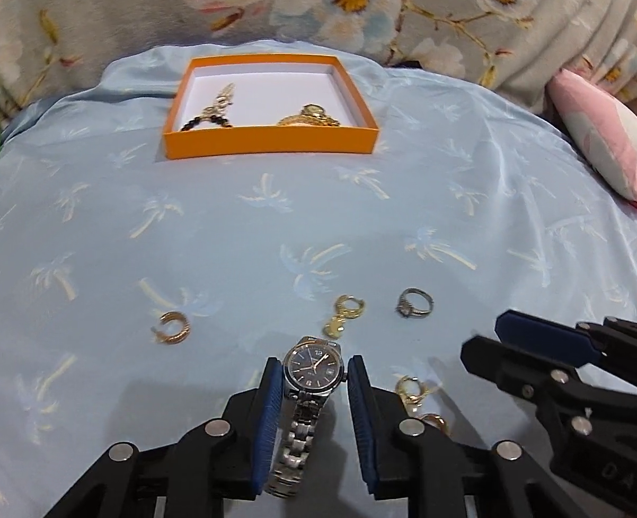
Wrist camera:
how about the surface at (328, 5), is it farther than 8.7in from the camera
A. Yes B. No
A
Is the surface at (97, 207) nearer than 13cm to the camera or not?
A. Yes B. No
B
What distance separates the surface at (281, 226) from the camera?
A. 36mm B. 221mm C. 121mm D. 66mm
B
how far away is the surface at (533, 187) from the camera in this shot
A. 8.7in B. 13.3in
B
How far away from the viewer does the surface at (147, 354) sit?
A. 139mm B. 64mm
A
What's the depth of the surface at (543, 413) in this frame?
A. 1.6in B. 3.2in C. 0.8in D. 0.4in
B
